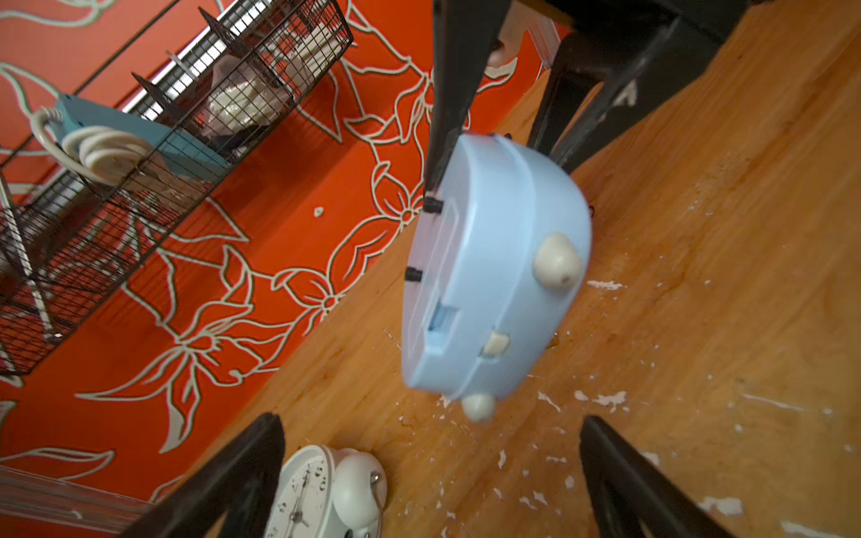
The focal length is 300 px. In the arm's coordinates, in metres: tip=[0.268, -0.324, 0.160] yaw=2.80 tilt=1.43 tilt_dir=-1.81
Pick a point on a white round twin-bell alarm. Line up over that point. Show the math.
White round twin-bell alarm: at (333, 488)
Spot straight below the gripper: below the picture
Gap right in the picture ≈ -0.167 m
Gap up in the picture ≈ 0.043 m
Picture right, in the arm's axes = (cos(yaw), sin(yaw)) = (cos(2.80), sin(2.80)) = (-0.942, 0.335)
Picture up, in the arm's axes = (-sin(yaw), cos(yaw)) = (-0.335, -0.942)
Move = gap right × picture right + gap up × picture up = -0.167 × (-0.942, 0.335) + 0.043 × (-0.335, -0.942) = (0.143, -0.096) m
Goal = tip + move = (0.268, -0.324) + (0.143, -0.096) = (0.411, -0.420) m
Distance to move = √(0.143² + (-0.096)²) = 0.172 m
Lined up before the move (within 0.02 m)? 0.172 ≥ 0.02, so no
